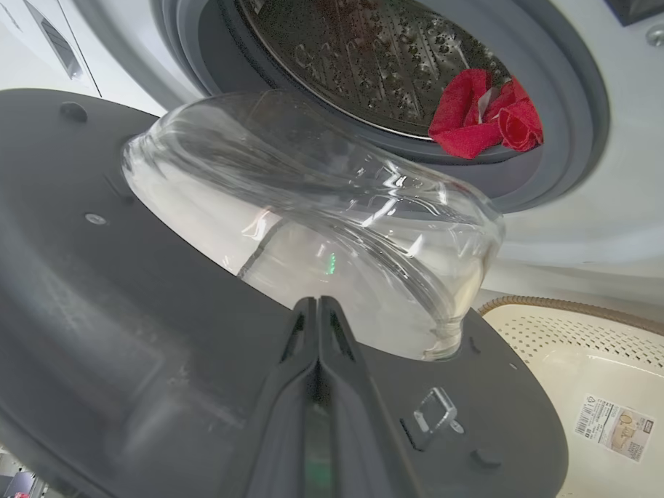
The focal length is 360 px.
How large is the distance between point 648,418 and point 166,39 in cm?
67.0

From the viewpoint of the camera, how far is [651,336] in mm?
390

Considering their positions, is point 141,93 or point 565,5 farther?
point 141,93

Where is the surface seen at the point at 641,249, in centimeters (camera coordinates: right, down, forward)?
(24.2, 0.1, 29.4)

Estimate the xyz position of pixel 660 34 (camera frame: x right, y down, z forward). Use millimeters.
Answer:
(120, -78, 139)

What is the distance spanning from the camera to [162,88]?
0.34 meters

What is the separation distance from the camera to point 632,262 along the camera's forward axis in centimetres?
31.5

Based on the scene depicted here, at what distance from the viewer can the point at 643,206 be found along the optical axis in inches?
9.67

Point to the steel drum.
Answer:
[365, 53]

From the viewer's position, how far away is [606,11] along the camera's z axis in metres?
0.14

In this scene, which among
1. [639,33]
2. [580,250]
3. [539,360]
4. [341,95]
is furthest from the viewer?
[539,360]

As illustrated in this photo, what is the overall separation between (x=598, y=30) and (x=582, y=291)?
1.153 feet

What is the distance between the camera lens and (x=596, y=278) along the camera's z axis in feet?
1.22

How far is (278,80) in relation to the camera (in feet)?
1.16

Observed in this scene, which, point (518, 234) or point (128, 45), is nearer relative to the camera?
point (128, 45)

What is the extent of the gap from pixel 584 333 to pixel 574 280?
0.344ft

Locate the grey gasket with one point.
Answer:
[576,82]

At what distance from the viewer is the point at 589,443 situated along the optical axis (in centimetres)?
49.5

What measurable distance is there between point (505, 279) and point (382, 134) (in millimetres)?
265

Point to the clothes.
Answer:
[485,114]
